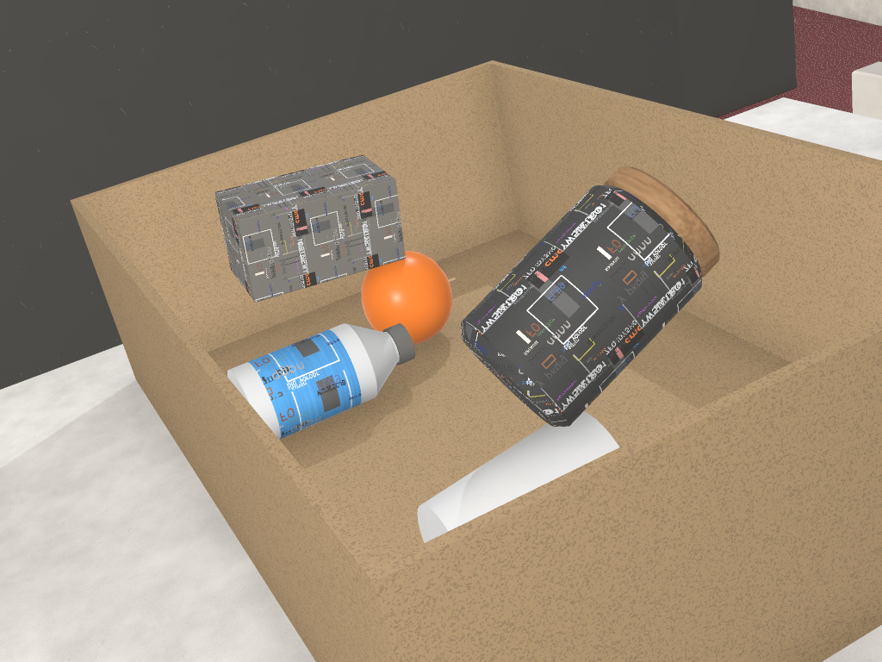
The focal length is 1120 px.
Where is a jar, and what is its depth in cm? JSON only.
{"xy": [592, 294], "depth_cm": 57.9}
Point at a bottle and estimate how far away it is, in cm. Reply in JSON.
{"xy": [321, 375], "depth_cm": 81.3}
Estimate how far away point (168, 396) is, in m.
0.791
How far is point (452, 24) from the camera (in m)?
1.315
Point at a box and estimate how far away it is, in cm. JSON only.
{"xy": [311, 226], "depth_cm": 84.7}
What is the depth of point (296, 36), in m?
1.237
